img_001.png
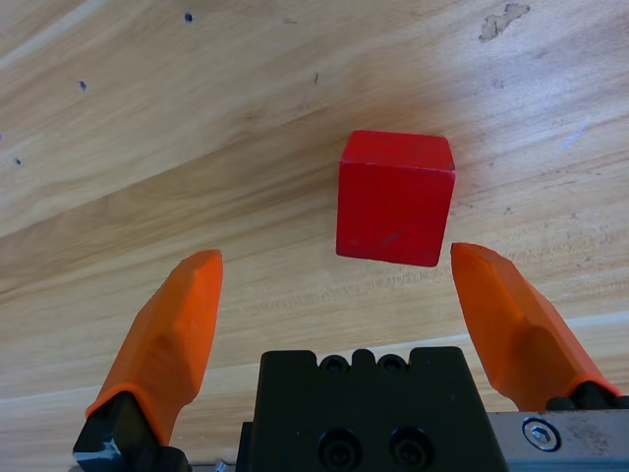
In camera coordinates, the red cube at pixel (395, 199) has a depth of 5.4 inches.
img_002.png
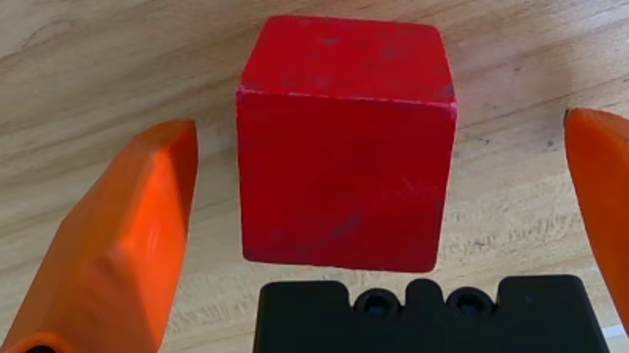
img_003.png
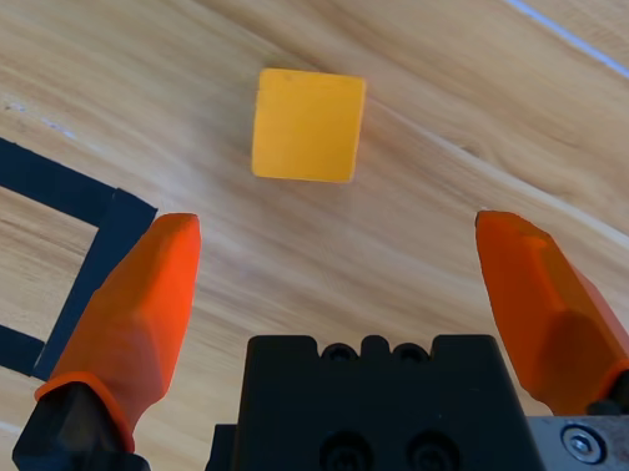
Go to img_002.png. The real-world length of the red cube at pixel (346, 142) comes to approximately 2.1 inches.
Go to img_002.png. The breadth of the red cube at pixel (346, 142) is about 1.5 inches.
